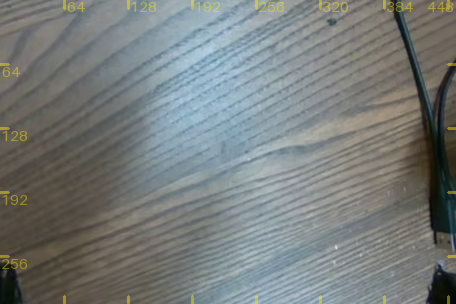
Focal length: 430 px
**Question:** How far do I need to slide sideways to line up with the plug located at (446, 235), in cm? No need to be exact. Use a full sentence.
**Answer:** Lining my fingers up with the plug located at (446, 235) takes a sideways move of 16 cm right.

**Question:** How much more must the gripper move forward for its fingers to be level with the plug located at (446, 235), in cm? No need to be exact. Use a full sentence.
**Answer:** In the gripper's forward direction, the gap from the tips to the plug located at (446, 235) measures 18 cm.

